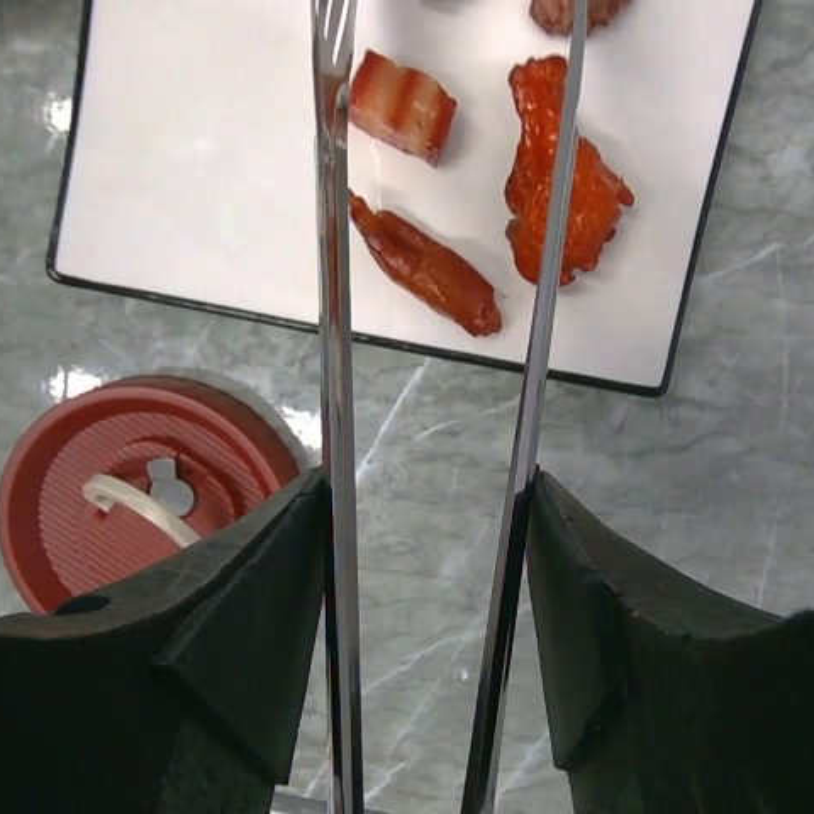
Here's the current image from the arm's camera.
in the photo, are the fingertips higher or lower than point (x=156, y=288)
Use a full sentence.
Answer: In the photo, the fingertips appear lower than point (x=156, y=288).
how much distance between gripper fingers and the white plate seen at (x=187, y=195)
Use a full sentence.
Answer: Measured from the fingertips, the white plate is 14.5 centimetres away.
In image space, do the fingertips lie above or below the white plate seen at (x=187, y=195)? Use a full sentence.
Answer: In the photo, the fingertips are below the white plate seen at (x=187, y=195).
